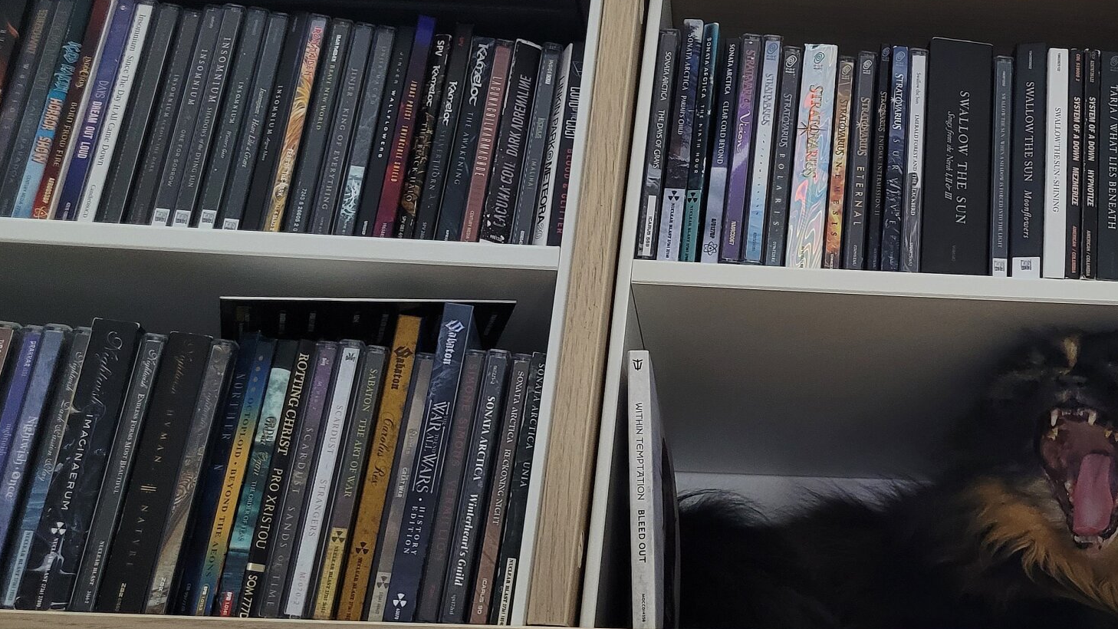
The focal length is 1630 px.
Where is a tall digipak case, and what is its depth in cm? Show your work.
Pixel: (78, 467)
Edge pixels: (41, 606), (119, 321)
Size in the image = sqrt((119 - 41)^2 + (606 - 321)^2) = 295 px
Physical size ≈ 14.3 cm
Depth = focal length * physical size / size in the image = 1630 * 14.3 / 295 = 79.0 cm
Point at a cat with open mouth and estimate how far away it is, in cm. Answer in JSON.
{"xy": [1016, 519], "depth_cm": 81.8}
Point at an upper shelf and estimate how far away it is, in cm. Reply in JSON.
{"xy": [971, 289], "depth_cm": 83.2}
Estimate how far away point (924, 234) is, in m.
0.854
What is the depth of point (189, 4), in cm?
93.3
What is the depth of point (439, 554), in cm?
78.4
